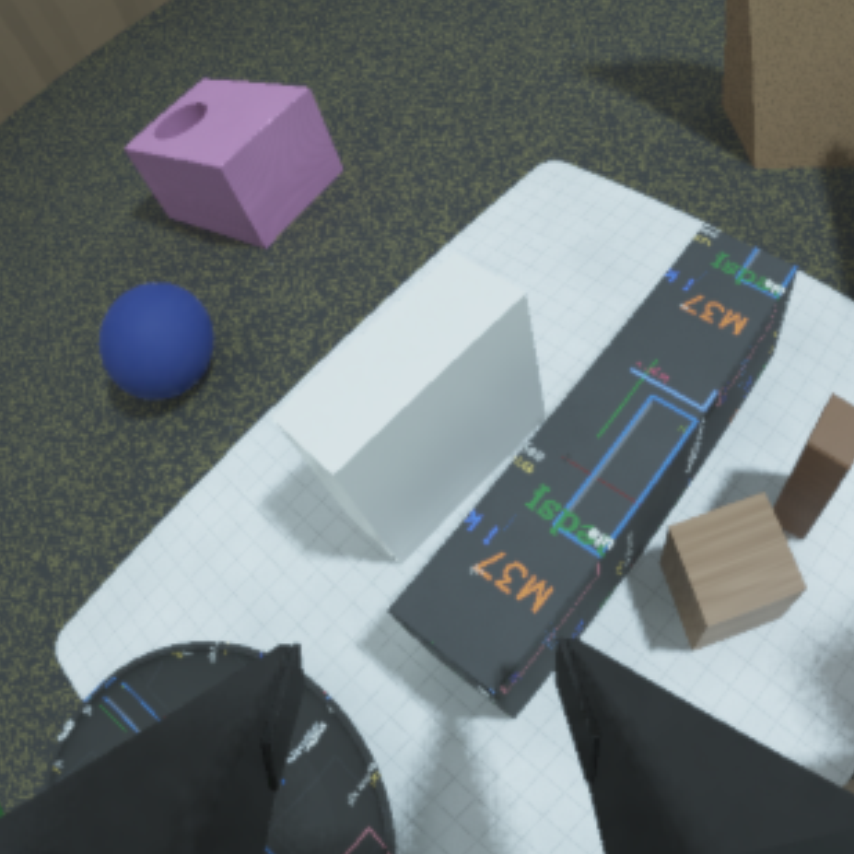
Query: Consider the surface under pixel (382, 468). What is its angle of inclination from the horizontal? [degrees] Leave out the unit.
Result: 90
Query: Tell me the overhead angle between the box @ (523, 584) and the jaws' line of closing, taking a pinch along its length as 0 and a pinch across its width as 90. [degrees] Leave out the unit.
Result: 48
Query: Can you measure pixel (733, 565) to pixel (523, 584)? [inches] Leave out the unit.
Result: 3
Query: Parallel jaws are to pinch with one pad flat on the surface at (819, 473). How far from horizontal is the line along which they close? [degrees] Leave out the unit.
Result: 0
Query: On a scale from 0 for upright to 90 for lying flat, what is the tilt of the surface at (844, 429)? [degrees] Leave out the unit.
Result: 90
